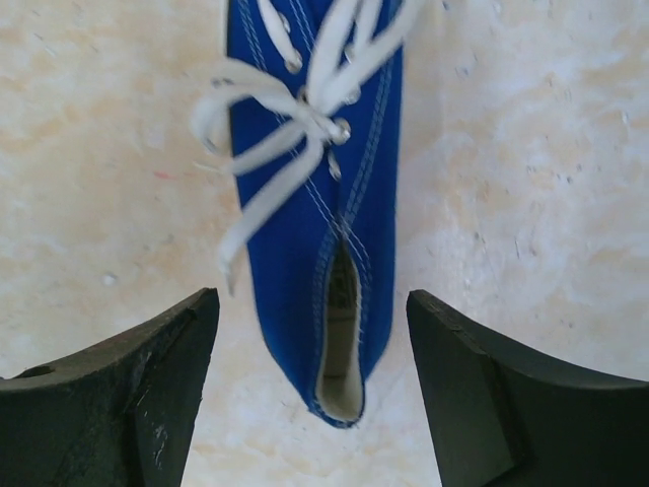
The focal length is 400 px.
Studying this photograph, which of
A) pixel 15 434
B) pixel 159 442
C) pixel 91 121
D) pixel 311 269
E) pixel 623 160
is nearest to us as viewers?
pixel 15 434

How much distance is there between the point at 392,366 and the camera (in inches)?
8.55

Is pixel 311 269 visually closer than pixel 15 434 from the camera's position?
No

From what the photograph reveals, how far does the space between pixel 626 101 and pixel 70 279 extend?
31.4 centimetres

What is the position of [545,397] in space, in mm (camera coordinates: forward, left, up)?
(65, -37, -25)

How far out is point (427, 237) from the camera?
0.690 feet

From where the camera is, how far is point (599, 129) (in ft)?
0.652

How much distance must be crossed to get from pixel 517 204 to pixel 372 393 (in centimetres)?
12.7

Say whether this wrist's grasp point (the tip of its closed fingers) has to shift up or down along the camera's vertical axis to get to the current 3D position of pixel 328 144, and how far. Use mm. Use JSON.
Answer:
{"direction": "up", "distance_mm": 62}

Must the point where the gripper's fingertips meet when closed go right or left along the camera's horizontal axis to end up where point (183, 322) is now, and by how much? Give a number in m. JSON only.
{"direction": "left", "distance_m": 0.036}

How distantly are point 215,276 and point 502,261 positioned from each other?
155mm

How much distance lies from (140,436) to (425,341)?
0.087 m

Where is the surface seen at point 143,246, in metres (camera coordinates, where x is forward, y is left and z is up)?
(0.224, 0.102, 0.000)

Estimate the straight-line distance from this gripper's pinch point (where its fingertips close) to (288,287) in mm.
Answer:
28

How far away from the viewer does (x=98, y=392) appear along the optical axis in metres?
0.067

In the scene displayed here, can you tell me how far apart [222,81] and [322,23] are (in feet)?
0.157

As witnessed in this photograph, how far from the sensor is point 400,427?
0.720 feet

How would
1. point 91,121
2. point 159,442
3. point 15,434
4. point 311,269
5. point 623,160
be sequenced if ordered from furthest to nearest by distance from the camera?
point 91,121 > point 623,160 > point 311,269 > point 159,442 > point 15,434

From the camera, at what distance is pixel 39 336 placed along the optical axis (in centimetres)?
23.3

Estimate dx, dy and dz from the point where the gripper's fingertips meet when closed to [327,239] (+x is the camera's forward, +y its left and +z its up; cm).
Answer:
(2.0, -0.5, 2.3)

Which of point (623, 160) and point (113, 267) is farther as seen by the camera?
point (113, 267)

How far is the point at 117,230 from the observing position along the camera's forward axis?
0.224m

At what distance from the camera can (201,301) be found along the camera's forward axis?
0.130 meters

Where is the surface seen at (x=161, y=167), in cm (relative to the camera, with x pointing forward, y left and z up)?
(21.9, 9.0, 4.4)

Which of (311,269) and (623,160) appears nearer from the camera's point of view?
(311,269)

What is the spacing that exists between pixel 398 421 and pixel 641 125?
19.8cm

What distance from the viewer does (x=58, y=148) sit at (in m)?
0.223
